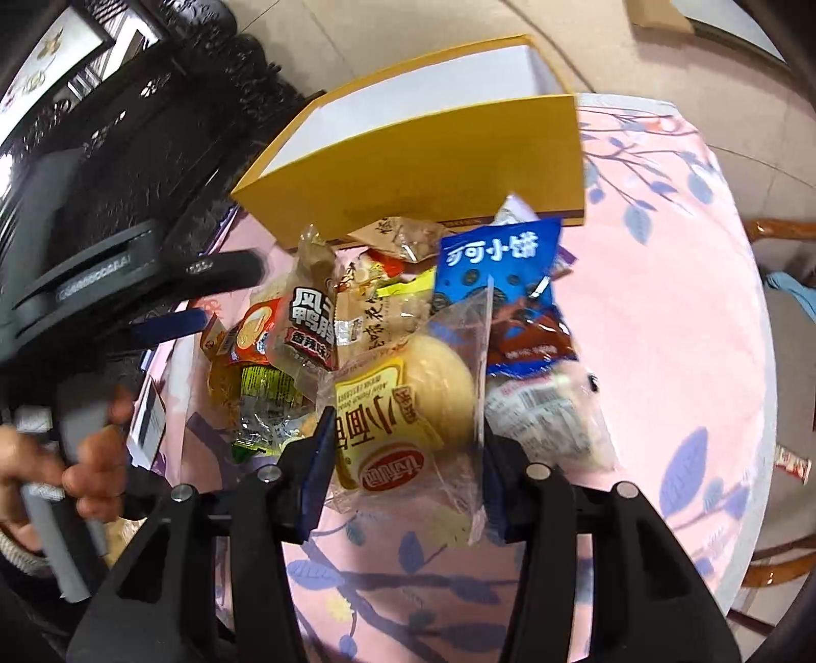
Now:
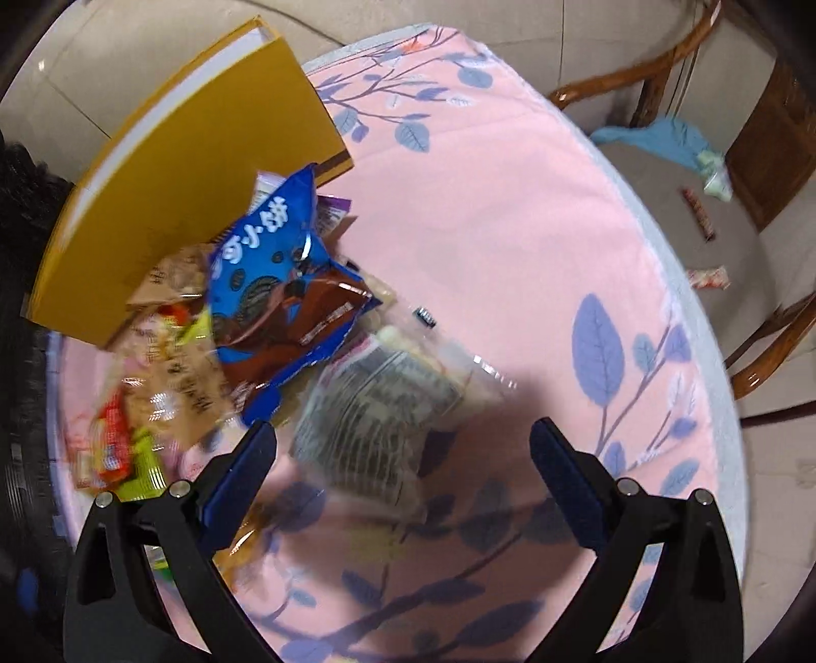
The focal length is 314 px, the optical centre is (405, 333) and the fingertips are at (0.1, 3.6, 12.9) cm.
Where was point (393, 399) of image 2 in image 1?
[550, 430]
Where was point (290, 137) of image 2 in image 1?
[546, 176]
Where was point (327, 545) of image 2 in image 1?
[414, 506]
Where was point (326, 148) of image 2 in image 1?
[571, 201]
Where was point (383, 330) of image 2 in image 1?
[561, 376]
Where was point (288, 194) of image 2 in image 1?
[541, 236]
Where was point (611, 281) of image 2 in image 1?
[722, 427]
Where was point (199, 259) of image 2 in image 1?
[433, 236]
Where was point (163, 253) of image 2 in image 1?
[397, 211]
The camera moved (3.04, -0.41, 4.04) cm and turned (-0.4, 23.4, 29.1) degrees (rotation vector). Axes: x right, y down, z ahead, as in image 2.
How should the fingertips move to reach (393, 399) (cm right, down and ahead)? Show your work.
In image 1: (550, 430)
Lens distortion: too large to triangulate
Estimated depth: about 11.4 cm
Right of the camera = (x - centre x) * depth / focal length = (393 - 405) * 11.4 / 314 = -0.4 cm
Down from the camera = (y - centre y) * depth / focal length = (399 - 333) * 11.4 / 314 = 2.4 cm
Offset = (right, down, depth) - fingertips = (-0.4, 2.4, 11.4) - (0.1, 3.6, 12.9) = (-0.5, -1.2, -1.5) cm
Between the fingers? maybe
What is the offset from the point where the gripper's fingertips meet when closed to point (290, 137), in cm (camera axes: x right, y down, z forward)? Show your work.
In image 1: (546, 176)
Lens distortion: too large to triangulate
Estimated depth: about 16.2 cm
Right of the camera: about -7.3 cm
Down from the camera: about -12.5 cm
Offset = (right, down, depth) - fingertips = (-7.3, -12.5, 16.2) - (0.1, 3.6, 12.9) = (-7.4, -16.1, 3.3) cm
Between the fingers? no
